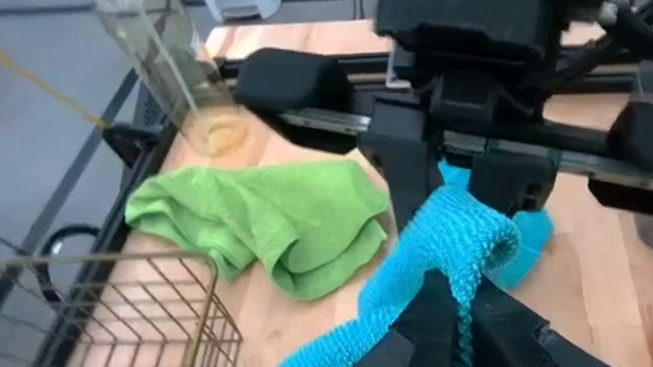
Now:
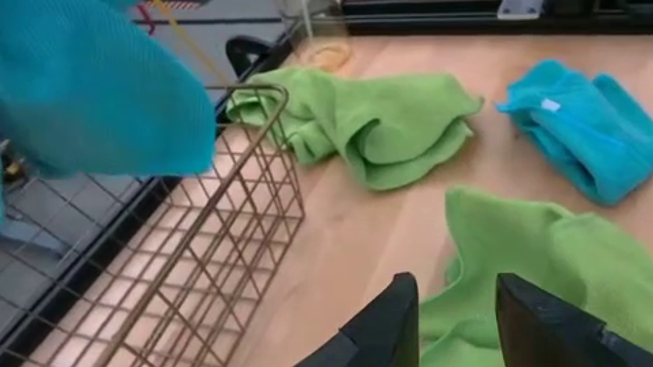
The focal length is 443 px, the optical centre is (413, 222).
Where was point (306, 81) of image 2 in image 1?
[209, 184]
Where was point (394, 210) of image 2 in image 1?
[329, 317]
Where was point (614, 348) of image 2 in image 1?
on the gripper
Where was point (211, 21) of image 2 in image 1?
[36, 10]
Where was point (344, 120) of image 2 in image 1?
[263, 239]
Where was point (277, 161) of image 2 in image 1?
[197, 274]
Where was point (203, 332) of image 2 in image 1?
out of view
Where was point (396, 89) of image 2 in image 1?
[303, 182]
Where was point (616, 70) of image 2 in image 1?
hidden
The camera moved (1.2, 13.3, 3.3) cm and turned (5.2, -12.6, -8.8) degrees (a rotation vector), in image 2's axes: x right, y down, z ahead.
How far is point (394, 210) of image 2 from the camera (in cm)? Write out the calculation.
Match in image 1: (329, 317)
Lens distortion: small
With the camera's turn undone = (329, 317) rotated by (-5.2, 12.6, 8.8) degrees = (410, 351)
Disparity in y = 351 − 210 = 141 px
Pixels from centre = 351 − 222 = 129 px
Depth = (focal length × move down − pixels from centre × move ahead) / disparity = (443 × 13.3 − 129 × 3.3) / 141 = (5891.9 − 425.7) / 141 = 5466.2 / 141 = 38.8 cm
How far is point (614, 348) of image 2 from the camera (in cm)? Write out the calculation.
Match in image 1: it moves with the camera, so can't triangulate
Estimated depth ≈ 6.7 cm
